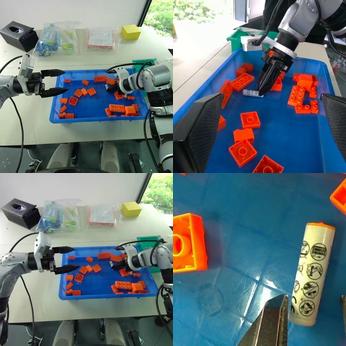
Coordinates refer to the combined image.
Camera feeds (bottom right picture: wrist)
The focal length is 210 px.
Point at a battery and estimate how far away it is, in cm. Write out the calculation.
Location: (313, 281)
Edge pixels: (301, 324), (321, 222)
Apparent size = √((321 - 301)² + (324 - 222)²) = 104 px
True size ≈ 5.0 cm
Distance = focal length · true size / apparent size = 210 · 5.0 / 104 = 10.1 cm
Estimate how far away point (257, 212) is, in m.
0.119
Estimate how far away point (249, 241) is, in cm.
12.2
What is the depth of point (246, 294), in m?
0.124
